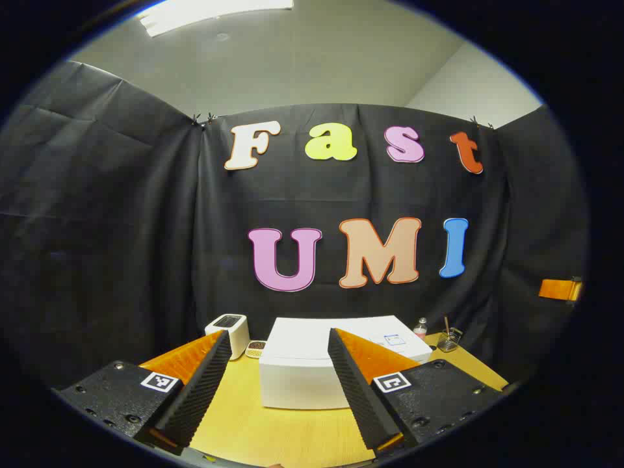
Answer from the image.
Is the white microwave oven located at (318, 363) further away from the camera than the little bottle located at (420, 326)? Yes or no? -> no
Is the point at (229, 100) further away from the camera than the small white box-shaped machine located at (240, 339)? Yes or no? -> yes
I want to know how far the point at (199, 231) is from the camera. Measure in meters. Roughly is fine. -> 0.87 meters
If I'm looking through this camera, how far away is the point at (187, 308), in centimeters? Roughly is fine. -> 77 centimeters
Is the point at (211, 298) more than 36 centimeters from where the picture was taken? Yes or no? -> yes
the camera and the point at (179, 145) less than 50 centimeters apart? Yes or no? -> no
